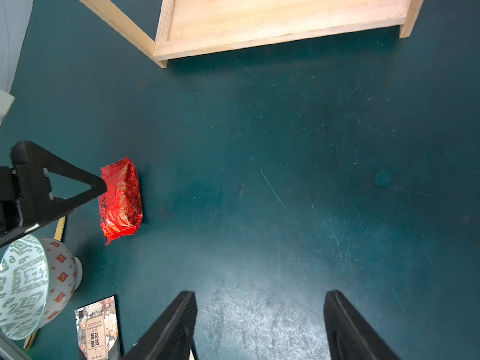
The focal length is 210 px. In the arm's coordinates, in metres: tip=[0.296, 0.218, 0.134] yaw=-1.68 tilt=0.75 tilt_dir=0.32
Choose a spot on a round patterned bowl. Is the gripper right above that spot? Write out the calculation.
Round patterned bowl: at (38, 278)
Going straight down, the gripper lands at: (300, 266)
Gap right in the image ≈ -0.376 m
Gap up in the image ≈ -0.036 m
Image right, in the arm's axes = (cos(yaw), sin(yaw)) = (cos(-1.68), sin(-1.68)) = (-0.109, -0.994)
Image up, in the arm's axes = (-sin(yaw), cos(yaw)) = (0.994, -0.109)
Move = gap right × image right + gap up × image up = -0.376 × (-0.109, -0.994) + (-0.036) × (0.994, -0.109) = (0.005, 0.378) m
Target = tip + move = (0.296, 0.218) + (0.005, 0.378) = (0.301, 0.596) m
Distance to move = √(0.005² + 0.378²) = 0.378 m
Lined up (within 0.02 m)? 0.378 ≥ 0.02, so no
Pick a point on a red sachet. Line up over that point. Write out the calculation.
Red sachet: at (120, 210)
Going straight down, the gripper lands at: (300, 266)
Gap right in the image ≈ -0.216 m
Gap up in the image ≈ 0.052 m
Image right, in the arm's axes = (cos(yaw), sin(yaw)) = (cos(-1.68), sin(-1.68)) = (-0.109, -0.994)
Image up, in the arm's axes = (-sin(yaw), cos(yaw)) = (0.994, -0.109)
Move = gap right × image right + gap up × image up = -0.216 × (-0.109, -0.994) + 0.052 × (0.994, -0.109) = (0.075, 0.209) m
Target = tip + move = (0.296, 0.218) + (0.075, 0.209) = (0.371, 0.427) m
Distance to move = √(0.075² + 0.209²) = 0.222 m
Lined up already (within 0.02 m)? 0.222 ≥ 0.02, so no
